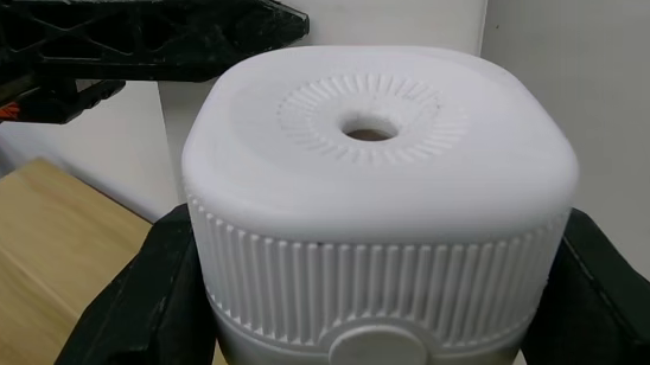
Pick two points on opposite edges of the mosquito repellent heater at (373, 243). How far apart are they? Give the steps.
True size ≈ 5.0 cm
Edge pixels: (196, 243), (559, 243)
Size in the image = 559 - 196 = 363 px
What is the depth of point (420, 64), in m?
0.09
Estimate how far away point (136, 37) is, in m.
0.11
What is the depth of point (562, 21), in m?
0.13
